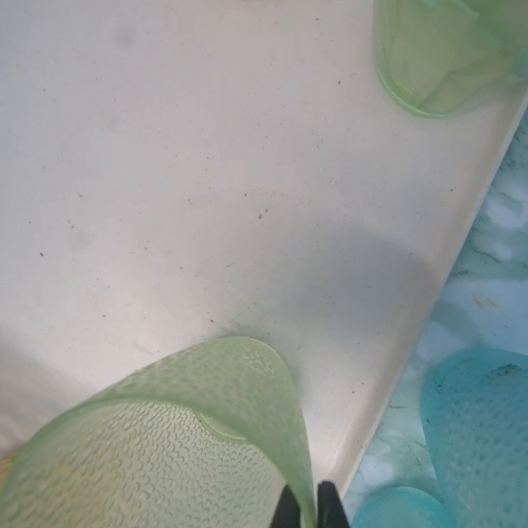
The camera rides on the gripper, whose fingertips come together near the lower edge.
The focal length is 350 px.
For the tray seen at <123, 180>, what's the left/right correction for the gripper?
Probably 8.2 centimetres left.
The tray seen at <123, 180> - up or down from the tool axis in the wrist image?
Needs to go up.
